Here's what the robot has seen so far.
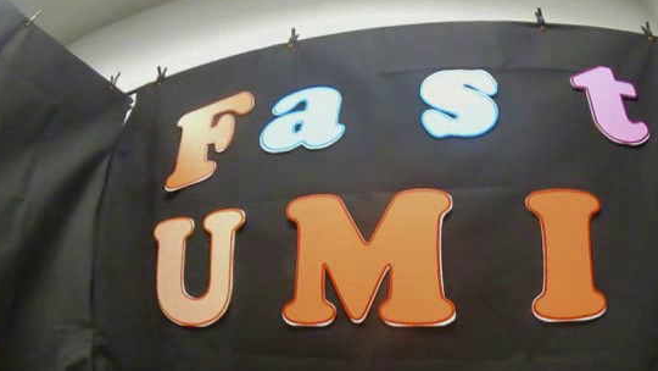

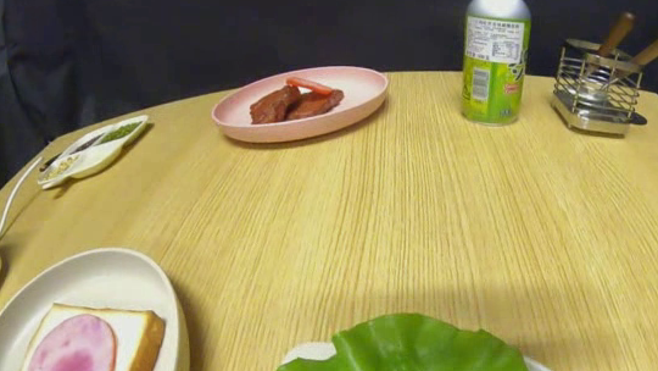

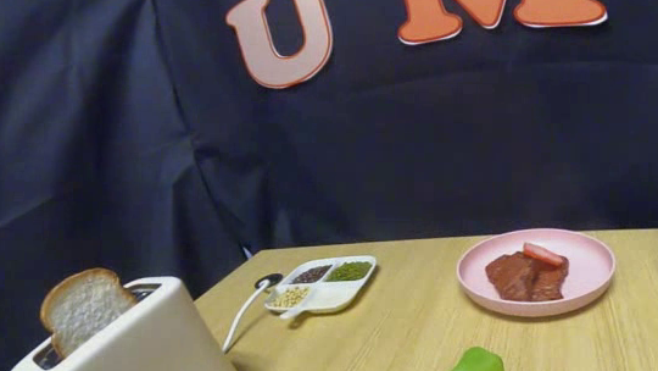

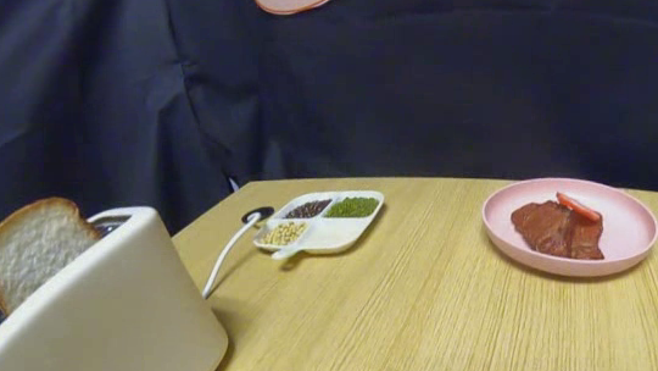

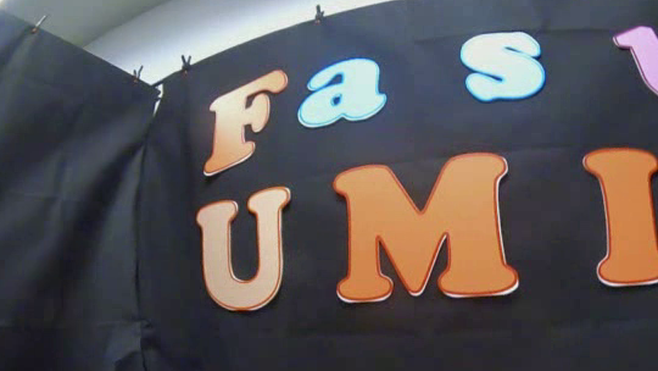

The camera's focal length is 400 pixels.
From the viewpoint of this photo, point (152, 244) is 1185 mm away.
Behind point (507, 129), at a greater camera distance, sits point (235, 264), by 194 mm.
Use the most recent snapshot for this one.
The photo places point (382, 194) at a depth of 858 mm.
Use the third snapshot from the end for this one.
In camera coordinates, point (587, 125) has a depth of 568 mm.
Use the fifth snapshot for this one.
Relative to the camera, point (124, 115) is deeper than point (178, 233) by 241 mm.
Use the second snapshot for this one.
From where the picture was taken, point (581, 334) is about 164 mm away.
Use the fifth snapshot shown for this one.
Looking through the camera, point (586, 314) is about 579 mm away.
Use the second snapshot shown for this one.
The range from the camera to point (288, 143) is 421 mm.
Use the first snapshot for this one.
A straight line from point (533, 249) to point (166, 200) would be 1006 mm long.
